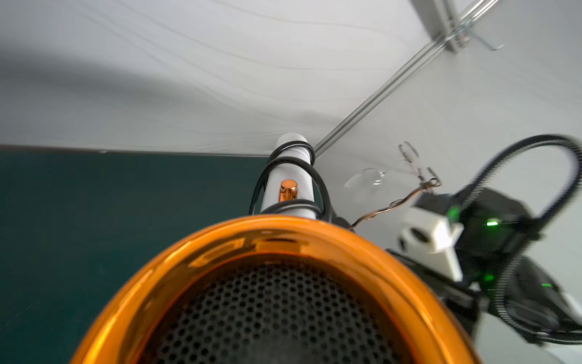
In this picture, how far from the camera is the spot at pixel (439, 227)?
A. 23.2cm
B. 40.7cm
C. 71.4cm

A

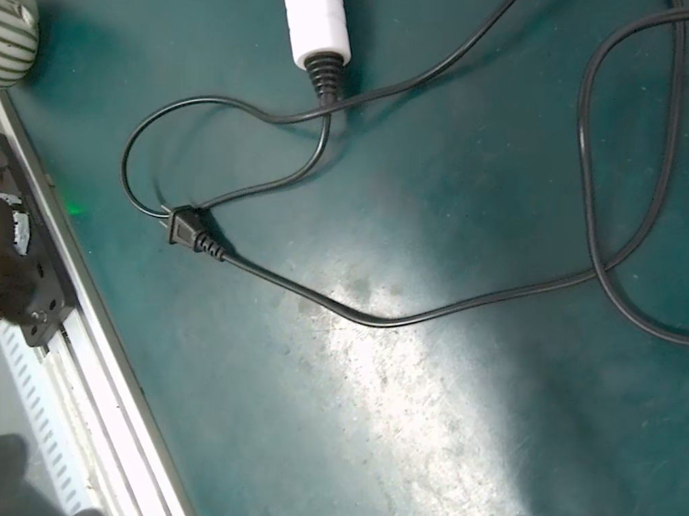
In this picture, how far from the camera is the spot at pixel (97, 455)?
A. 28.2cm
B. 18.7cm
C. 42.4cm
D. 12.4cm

C

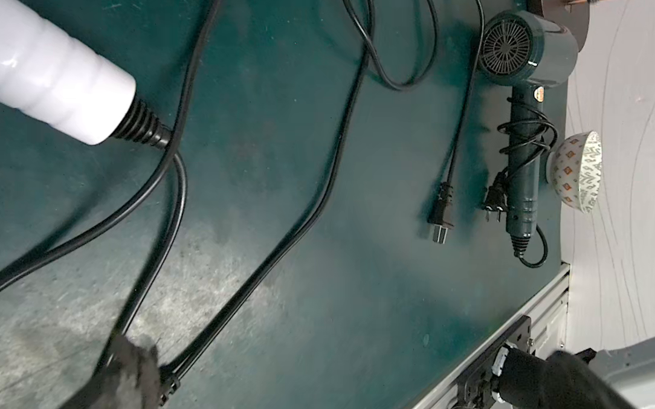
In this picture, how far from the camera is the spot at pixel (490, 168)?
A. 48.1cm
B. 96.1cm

A

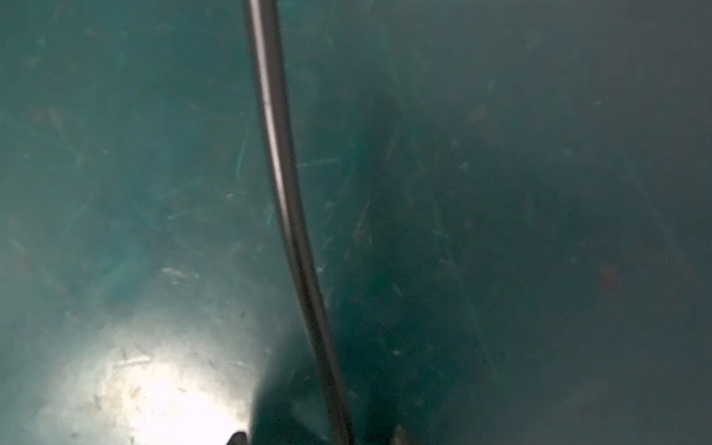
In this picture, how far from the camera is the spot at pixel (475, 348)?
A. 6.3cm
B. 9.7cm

B

